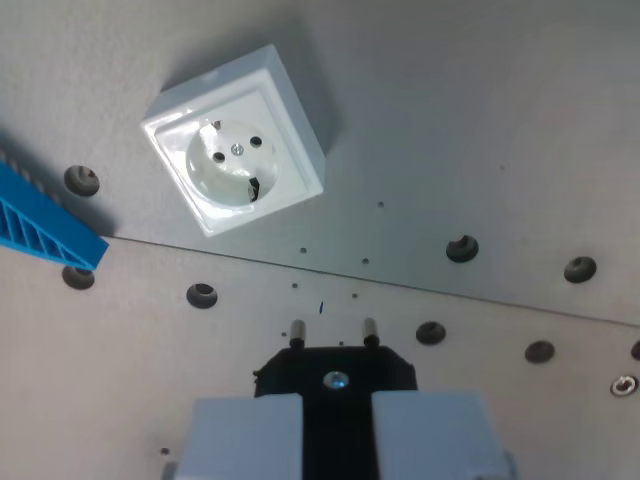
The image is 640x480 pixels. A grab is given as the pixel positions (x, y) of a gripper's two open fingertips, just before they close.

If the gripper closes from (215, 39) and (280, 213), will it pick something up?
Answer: Yes

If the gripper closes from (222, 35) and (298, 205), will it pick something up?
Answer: Yes

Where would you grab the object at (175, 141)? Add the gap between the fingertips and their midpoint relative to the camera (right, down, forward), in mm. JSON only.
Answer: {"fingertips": [[163, 169], [321, 102]], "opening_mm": 81, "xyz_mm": [-38, -54, 291]}

